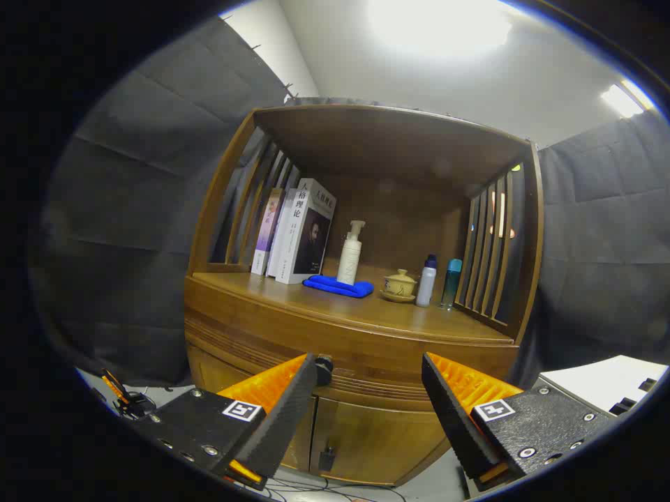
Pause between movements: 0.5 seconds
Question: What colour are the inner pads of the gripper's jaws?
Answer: The inner pads are orange.

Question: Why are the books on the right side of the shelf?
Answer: They aren't; they're on the left side.

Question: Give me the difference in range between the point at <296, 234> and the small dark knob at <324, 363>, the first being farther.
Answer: 23 cm

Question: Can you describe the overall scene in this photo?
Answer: A wide-angle view shows a wooden cabinet with an open shelf holding books, bottles, a folded cloth and a lidded cup. Two gripper jaws reach in from the bottom, and dark fabric hangs on both sides. Bright lights shine from the ceiling above.

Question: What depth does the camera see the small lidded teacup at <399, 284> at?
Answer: 50 cm

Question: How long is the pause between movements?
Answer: 0.5 seconds

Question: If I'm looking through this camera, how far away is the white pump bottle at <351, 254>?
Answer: 55 cm

